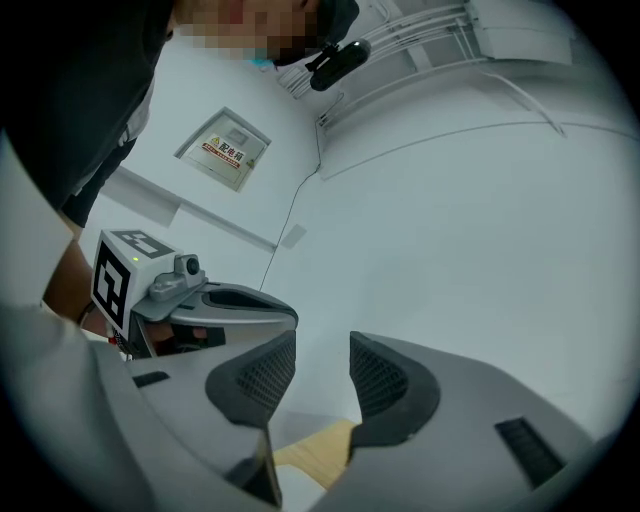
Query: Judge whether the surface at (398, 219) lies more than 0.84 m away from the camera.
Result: No
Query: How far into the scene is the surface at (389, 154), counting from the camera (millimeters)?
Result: 827 mm
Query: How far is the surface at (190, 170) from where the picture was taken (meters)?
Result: 0.655 m
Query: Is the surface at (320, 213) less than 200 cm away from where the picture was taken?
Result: Yes
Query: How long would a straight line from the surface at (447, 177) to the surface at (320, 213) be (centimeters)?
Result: 79.5 cm
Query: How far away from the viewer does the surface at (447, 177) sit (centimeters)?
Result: 52.9 cm
